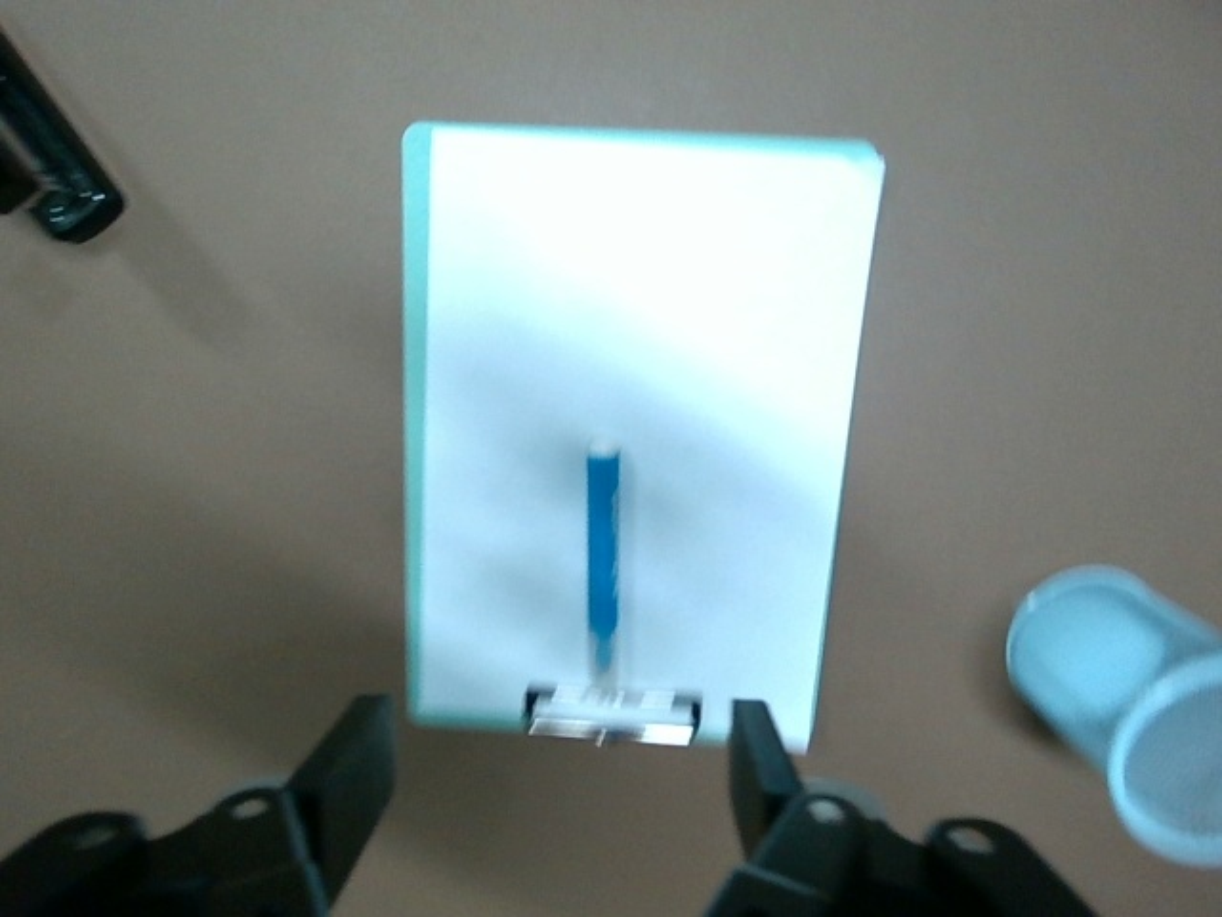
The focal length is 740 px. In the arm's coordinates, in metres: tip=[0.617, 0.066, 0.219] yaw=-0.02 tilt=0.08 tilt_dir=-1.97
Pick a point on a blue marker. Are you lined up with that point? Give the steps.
Blue marker: pixel (604, 457)
Going straight down, the gripper lands at: (602, 499)
Error right in the image ≈ 0.002 m
Error up in the image ≈ 0.022 m
Image right, in the arm's axes = (cos(yaw), sin(yaw)) = (cos(-0.02), sin(-0.02)) = (1.000, -0.020)
Image up, in the arm's axes = (-sin(yaw), cos(yaw)) = (0.020, 1.000)
Move = error right · image right + error up · image up = 0.002 · (1.000, -0.020) + 0.022 · (0.020, 1.000) = (0.002, 0.022) m
Target = tip + move = (0.617, 0.066) + (0.002, 0.022) = (0.619, 0.088) m
Distance to move = √(0.002² + 0.022²) = 0.022 m
Lined up (within 0.02 m)? 0.022 ≥ 0.02, so no
